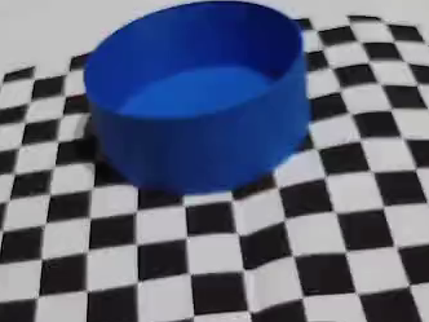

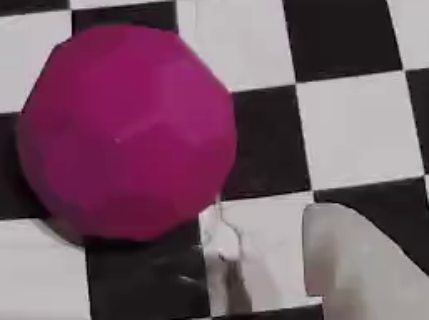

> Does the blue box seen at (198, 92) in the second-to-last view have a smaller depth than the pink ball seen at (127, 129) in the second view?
nope
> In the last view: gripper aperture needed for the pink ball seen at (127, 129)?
34 mm
